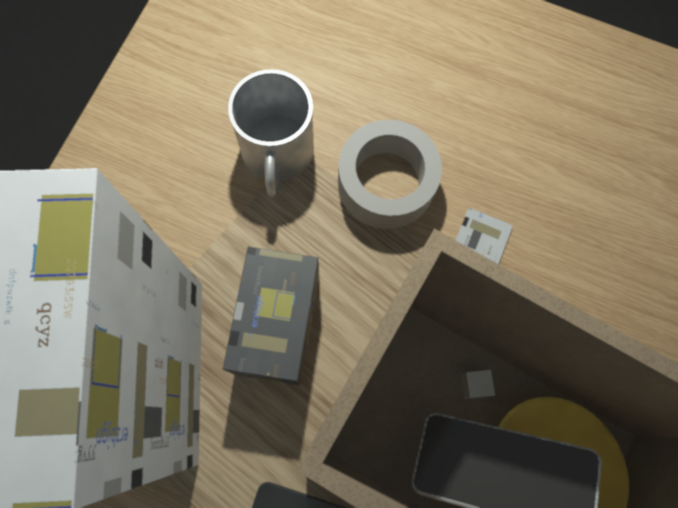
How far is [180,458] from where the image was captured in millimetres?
538

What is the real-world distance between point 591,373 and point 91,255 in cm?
41.3

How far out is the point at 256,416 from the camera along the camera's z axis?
63.1cm

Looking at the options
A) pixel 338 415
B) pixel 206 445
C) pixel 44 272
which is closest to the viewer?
pixel 44 272

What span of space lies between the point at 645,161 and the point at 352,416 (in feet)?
1.50

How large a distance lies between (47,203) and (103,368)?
102mm

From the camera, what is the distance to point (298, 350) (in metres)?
0.57

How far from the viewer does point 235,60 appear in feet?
2.44

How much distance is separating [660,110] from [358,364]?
55.0 centimetres

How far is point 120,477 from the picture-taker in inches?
15.02

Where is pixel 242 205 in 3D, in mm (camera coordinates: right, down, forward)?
(-110, -56, 694)

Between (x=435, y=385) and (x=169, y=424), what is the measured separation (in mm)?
278

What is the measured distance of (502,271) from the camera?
0.45 meters

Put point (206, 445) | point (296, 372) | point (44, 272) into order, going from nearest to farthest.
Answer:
point (44, 272)
point (296, 372)
point (206, 445)

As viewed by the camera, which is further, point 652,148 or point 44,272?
point 652,148

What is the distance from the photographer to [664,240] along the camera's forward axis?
2.277 ft

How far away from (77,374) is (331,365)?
0.35m

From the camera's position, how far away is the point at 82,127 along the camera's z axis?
715mm

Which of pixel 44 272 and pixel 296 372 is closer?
pixel 44 272

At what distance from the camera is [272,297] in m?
0.59

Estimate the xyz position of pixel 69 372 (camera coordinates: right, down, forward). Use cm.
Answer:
(-14.6, 6.4, 32.6)

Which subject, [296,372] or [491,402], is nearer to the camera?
[296,372]

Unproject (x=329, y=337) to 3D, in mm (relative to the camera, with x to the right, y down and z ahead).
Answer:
(-11, 90, 654)
